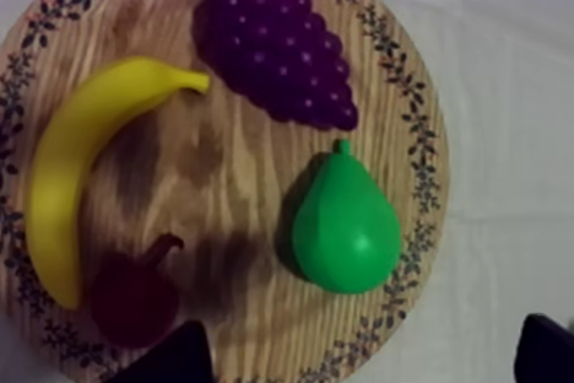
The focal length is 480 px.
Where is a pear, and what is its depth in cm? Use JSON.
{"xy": [342, 233], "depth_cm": 26.3}
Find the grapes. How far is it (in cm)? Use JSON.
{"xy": [281, 57], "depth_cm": 25.2}
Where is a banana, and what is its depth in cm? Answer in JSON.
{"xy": [77, 160], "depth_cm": 21.2}
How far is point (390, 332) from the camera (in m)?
0.335
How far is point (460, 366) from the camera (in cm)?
38.5
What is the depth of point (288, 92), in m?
0.265
